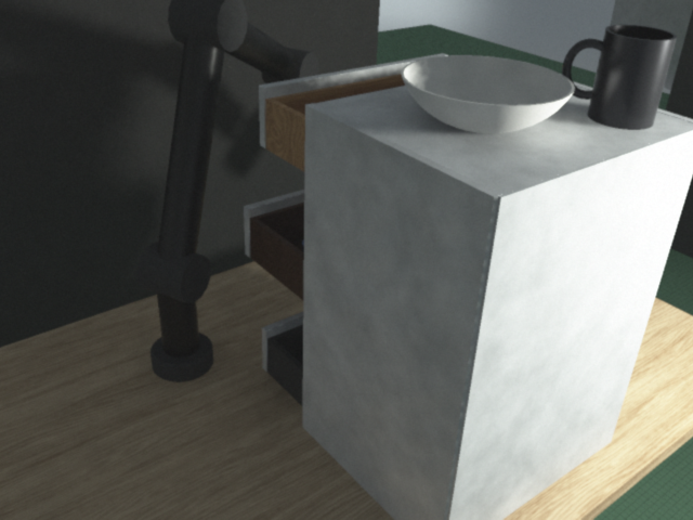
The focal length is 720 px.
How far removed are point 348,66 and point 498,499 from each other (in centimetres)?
119.6

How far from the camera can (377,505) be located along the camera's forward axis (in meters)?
0.919

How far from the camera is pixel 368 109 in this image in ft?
2.594

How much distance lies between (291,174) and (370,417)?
3.375ft

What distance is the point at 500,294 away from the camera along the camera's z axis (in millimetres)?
674

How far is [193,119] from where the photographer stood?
0.985 meters

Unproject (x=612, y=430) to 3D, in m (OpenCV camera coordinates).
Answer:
(0.376, 0.241, 1.015)

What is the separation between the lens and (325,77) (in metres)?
0.935

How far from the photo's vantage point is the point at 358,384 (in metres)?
0.875

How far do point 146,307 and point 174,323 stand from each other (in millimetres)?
230

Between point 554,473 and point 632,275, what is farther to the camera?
point 554,473

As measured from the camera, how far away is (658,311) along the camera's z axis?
132.9 centimetres

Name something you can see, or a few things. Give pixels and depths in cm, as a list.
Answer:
- mug (626, 75): 74.4 cm
- bowl (487, 89): 82.3 cm

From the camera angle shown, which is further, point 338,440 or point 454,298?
point 338,440

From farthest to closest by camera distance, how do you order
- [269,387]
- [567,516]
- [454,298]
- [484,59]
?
[269,387] → [567,516] → [484,59] → [454,298]

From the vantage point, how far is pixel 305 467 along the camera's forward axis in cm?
97.0

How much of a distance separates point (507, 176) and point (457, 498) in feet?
1.230

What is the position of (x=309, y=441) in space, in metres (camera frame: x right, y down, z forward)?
(-0.052, 0.254, 1.011)
